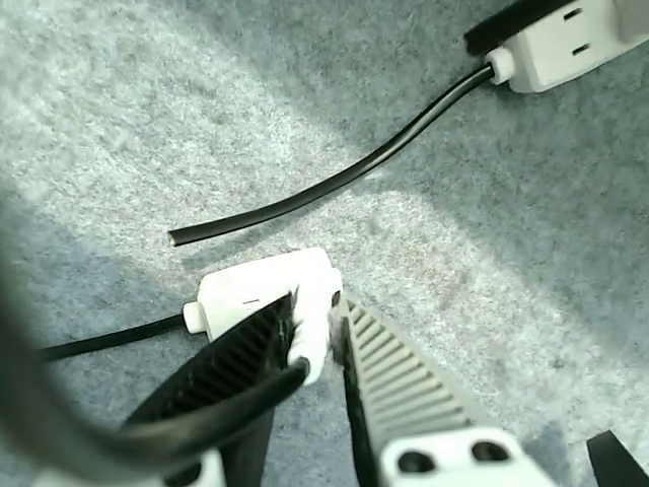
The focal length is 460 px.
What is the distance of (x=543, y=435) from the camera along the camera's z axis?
0.233m

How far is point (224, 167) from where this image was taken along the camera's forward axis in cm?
16.4

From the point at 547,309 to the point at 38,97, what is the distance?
0.218 metres

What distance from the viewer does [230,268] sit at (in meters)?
0.171

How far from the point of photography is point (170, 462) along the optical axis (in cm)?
7.1

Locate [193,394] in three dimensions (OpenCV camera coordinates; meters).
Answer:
(-0.026, 0.030, 0.090)

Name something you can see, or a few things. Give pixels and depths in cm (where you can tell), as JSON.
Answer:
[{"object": "white outlet socket", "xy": [568, 35], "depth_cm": 15.4}, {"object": "short black cord", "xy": [336, 184]}, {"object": "white two-prong plug", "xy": [262, 296]}]

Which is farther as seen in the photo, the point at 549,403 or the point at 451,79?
the point at 549,403

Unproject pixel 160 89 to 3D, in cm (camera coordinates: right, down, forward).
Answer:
(-5.5, -5.1, 15.3)

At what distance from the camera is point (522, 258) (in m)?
0.200

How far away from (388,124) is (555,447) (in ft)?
0.622

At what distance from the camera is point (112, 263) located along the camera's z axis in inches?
6.59

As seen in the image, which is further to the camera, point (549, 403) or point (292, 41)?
point (549, 403)

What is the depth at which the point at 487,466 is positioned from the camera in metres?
0.072

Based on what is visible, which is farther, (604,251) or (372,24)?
(604,251)

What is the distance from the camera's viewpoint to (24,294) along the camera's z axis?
16.5cm

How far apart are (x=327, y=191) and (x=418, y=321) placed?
72mm

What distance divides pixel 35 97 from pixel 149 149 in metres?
0.037
